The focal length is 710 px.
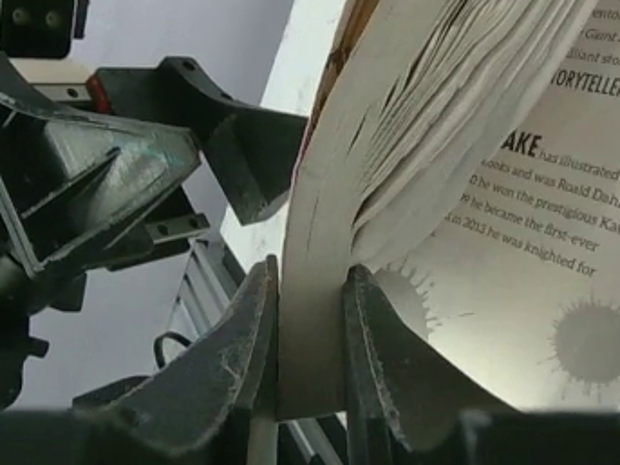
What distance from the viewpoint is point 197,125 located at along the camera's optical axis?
1.185 feet

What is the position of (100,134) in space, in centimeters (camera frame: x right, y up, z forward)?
(-7.7, 3.6, 25.9)

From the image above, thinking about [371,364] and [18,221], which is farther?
[18,221]

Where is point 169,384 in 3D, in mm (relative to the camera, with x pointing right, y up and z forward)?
(-17, -18, 87)

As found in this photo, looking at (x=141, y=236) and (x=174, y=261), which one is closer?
(x=141, y=236)

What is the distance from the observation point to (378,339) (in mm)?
102

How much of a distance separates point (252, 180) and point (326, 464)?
0.250 metres

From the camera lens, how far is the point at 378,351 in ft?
0.320

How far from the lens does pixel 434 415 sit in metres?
0.076

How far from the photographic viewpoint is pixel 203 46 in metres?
0.726

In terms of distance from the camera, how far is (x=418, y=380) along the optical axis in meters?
0.087

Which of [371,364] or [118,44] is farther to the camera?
[118,44]

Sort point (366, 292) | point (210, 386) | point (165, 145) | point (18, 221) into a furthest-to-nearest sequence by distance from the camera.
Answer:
1. point (18, 221)
2. point (165, 145)
3. point (366, 292)
4. point (210, 386)

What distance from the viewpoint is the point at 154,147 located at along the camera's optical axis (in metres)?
0.248

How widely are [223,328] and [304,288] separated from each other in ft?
0.115

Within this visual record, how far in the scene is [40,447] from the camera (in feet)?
0.115

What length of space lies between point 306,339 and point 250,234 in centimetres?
55.5

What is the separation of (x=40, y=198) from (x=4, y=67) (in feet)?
0.202

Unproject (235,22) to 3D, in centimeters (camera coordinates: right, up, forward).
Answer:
(-7.8, 22.0, 72.8)

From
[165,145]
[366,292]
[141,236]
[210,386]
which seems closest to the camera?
[210,386]

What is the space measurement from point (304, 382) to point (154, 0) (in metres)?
0.631

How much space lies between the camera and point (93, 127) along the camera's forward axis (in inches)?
10.25

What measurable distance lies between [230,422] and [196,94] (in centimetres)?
30.4
